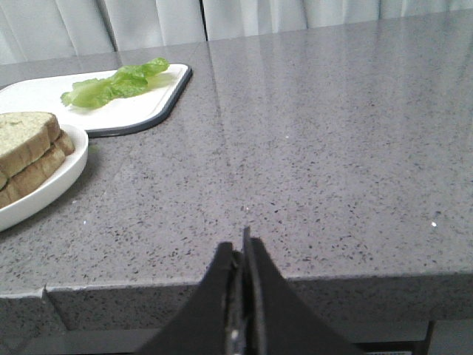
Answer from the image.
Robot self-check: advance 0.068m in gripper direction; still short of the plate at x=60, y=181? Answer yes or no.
yes

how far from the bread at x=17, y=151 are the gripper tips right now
0.247m

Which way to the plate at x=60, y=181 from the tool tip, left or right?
left

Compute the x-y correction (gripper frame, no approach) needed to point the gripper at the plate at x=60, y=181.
0.136m to the left, then 0.036m down

